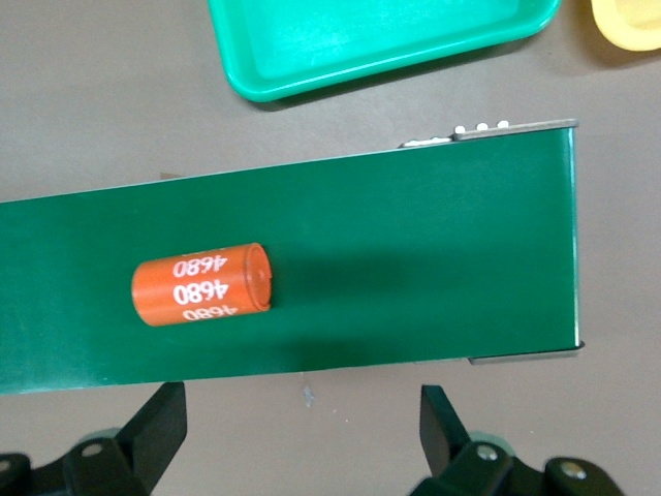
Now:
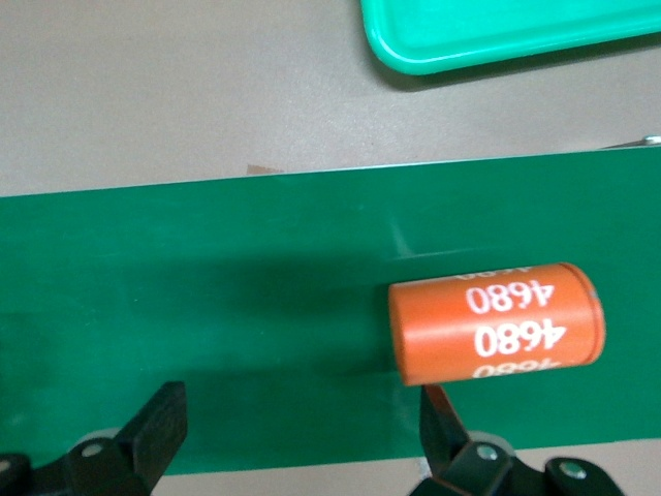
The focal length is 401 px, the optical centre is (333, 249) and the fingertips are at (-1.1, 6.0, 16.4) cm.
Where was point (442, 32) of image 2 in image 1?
[290, 65]
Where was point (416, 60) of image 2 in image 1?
[261, 91]
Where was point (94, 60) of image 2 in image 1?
[49, 104]
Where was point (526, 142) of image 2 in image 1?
[359, 143]
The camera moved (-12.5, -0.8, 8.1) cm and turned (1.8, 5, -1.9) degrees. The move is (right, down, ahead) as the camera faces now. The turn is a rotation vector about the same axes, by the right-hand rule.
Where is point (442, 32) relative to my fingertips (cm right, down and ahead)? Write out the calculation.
In image 1: (290, 65)
Lens distortion: small
Without the rotation = (290, 65) rotated by (-1.8, -5, 1.9) degrees = (261, 76)
Parallax in x = 261 - 442 = -181 px
Pixels from centre = 261 - 333 = -72 px
Depth = (focal length × move right - pixels from centre × move ahead) / parallax = (401 × (-12.5) - (-72) × 8.1) / (-181) = (-5012.5 - (-583.2)) / (-181) = -4429.3 / (-181) = 24.5 cm
Right of the camera ≈ 6.8 cm
Down from the camera ≈ -13.4 cm
Offset = (right, down, depth) - fingertips = (6.8, -13.4, 24.5) - (-1.1, 6.0, 16.4) = (7.9, -19.4, 8.1) cm
Between the fingers? no
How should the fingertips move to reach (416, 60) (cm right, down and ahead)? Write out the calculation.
In image 1: (261, 91)
Lens distortion: small
Without the rotation = (261, 91) rotated by (-1.8, -5, 1.9) degrees = (230, 100)
Parallax in x = 230 - 416 = -186 px
Pixels from centre = 230 - 333 = -103 px
Depth = (focal length × move right - pixels from centre × move ahead) / parallax = (401 × (-12.5) - (-103) × 8.1) / (-186) = (-5012.5 - (-834.3)) / (-186) = -4178.2 / (-186) = 22.5 cm
Right of the camera = (x - centre x) × depth / focal length = (416 - 333) × 22.5 / 401 = 4.7 cm
Down from the camera = (y - centre y) × depth / focal length = (60 - 249) × 22.5 / 401 = -10.6 cm
Offset = (right, down, depth) - fingertips = (4.7, -10.6, 22.5) - (-1.1, 6.0, 16.4) = (5.8, -16.6, 6.1) cm
Between the fingers? no
